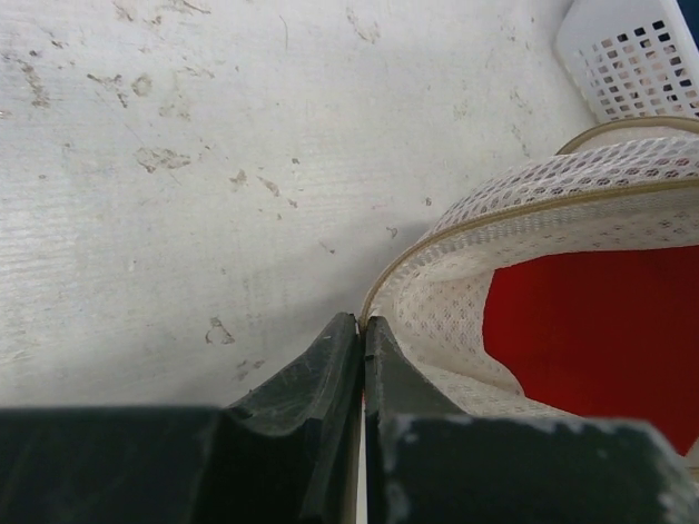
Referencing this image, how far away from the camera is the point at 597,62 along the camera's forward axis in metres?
0.390

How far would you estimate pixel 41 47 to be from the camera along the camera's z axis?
0.192 m

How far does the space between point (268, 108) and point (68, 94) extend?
0.087 m

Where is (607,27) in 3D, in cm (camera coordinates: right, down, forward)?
(20.0, -18.2, 36.1)

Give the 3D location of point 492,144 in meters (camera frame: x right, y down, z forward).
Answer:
(0.105, -0.086, 0.348)

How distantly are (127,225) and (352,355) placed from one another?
130 mm

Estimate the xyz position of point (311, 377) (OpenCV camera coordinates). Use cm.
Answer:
(-0.7, 2.2, 9.2)

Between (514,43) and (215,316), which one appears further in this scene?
(514,43)

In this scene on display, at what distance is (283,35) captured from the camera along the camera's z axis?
255 millimetres

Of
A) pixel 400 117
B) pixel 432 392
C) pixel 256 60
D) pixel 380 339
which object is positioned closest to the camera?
pixel 432 392

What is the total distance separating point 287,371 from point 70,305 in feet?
0.423

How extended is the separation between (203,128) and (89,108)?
0.045m

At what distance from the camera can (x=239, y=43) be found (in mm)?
241

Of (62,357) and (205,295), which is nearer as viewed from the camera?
(62,357)

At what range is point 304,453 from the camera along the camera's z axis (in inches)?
2.23

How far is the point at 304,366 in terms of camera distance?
99 millimetres

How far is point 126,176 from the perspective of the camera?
204 mm

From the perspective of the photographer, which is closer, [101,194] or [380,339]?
[380,339]

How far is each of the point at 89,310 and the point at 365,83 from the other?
0.624ft

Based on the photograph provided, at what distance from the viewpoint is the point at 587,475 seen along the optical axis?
0.097ft

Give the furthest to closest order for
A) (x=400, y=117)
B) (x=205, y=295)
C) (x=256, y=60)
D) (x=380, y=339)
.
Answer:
(x=400, y=117), (x=256, y=60), (x=205, y=295), (x=380, y=339)

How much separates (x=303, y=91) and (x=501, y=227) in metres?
0.161

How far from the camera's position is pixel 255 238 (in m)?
0.233
